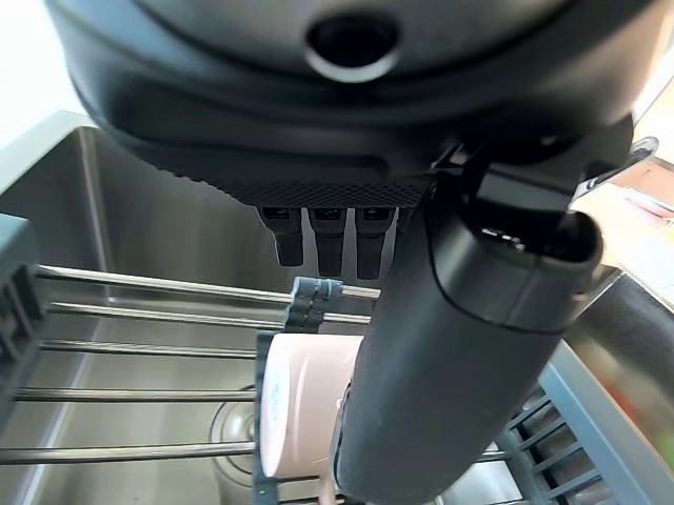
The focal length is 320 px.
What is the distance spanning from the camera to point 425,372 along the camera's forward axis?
0.069 m

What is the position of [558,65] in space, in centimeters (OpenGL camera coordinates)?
(2.6, 2.6, -4.1)

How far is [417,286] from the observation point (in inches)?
2.52

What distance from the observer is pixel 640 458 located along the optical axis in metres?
0.188

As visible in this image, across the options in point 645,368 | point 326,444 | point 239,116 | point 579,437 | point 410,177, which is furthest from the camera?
point 645,368

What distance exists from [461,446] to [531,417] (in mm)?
238

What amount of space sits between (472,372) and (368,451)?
4.6cm

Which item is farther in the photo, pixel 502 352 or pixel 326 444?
pixel 326 444

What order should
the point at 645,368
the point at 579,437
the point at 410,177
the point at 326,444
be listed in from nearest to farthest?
the point at 410,177
the point at 326,444
the point at 579,437
the point at 645,368

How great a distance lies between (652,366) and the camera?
0.417 meters

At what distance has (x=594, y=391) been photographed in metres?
0.218

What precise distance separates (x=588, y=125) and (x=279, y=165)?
1.98 inches

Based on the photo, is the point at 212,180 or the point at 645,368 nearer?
the point at 212,180

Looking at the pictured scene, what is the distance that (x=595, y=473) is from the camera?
21.5cm

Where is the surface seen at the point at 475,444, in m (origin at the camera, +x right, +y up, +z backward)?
(0.030, -0.043, -0.078)

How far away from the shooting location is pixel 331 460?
0.391 ft

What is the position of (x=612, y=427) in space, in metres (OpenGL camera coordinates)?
(0.163, -0.101, -0.202)

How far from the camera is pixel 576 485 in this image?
0.224 meters

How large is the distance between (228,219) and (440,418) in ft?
1.084

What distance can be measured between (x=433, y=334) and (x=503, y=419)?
1.17 inches

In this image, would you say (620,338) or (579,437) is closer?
(579,437)

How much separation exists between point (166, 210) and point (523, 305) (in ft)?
1.190

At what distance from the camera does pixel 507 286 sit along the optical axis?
54 mm
